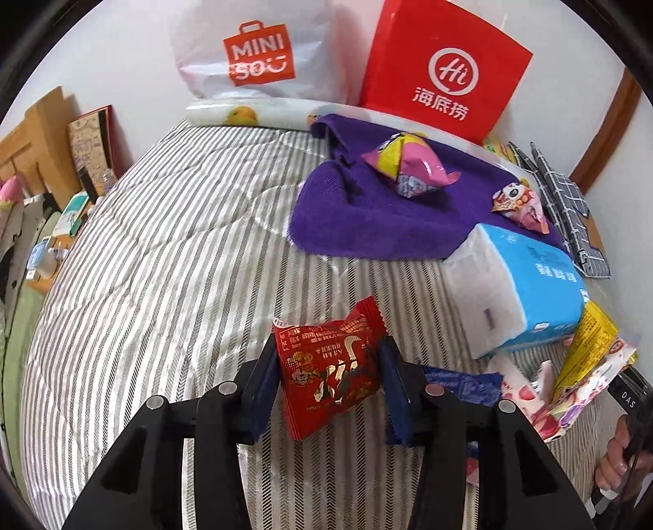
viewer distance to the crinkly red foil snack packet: 96 millimeters
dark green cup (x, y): Dark green cup not found
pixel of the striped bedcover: (172,261)
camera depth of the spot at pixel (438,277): 193 millimeters
